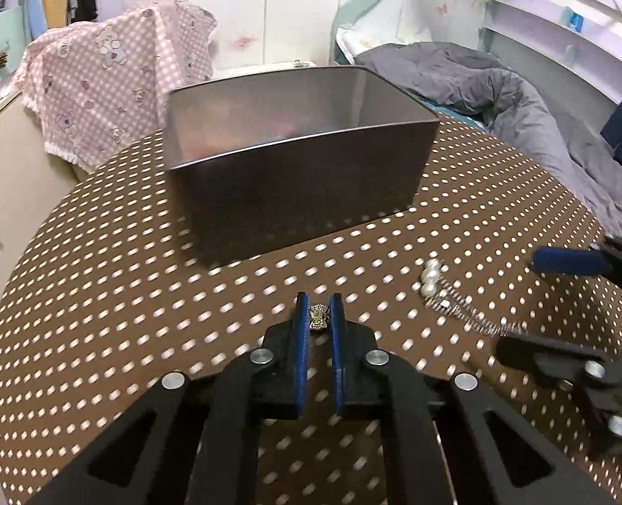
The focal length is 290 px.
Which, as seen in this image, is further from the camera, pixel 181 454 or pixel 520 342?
pixel 520 342

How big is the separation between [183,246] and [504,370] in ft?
0.629

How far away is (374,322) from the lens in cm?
13.5

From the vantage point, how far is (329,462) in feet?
0.308

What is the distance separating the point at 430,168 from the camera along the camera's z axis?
213 mm

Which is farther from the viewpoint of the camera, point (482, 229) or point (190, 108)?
point (482, 229)

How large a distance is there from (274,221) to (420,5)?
73.58 inches

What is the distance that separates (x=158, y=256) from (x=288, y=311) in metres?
0.084

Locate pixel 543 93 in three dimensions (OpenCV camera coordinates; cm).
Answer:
(107.6, -71.3, 83.6)

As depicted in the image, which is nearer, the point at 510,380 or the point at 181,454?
the point at 181,454

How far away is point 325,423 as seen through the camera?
0.105 m

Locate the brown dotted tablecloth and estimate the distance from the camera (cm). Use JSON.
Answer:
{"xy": [109, 316], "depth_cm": 12.5}

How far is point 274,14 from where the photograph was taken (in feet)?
3.498

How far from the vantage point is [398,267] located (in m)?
0.154

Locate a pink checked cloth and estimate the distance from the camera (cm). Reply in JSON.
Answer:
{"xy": [109, 79], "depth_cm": 54.2}

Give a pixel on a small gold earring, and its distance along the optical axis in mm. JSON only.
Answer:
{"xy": [318, 317], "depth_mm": 129}

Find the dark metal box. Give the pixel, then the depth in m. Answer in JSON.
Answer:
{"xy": [300, 186], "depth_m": 0.125}

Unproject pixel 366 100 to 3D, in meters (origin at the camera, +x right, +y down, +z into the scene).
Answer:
(0.041, -0.113, 0.190)

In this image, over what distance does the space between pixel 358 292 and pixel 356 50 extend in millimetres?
1431

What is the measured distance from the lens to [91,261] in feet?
0.471

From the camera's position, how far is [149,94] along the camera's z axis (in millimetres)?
617
